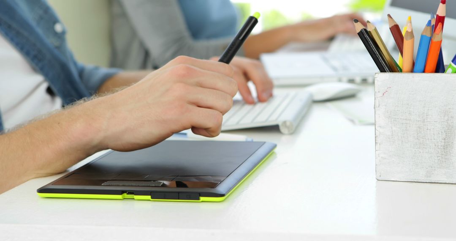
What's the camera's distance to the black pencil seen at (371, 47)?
approx. 71.8 cm

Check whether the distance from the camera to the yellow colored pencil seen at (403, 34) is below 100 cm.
yes

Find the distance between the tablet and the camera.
approx. 75.9 cm

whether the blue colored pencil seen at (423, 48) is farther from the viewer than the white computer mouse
no

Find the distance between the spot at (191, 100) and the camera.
approx. 78.9 cm

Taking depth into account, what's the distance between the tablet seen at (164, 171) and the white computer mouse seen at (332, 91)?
approx. 52.8 cm

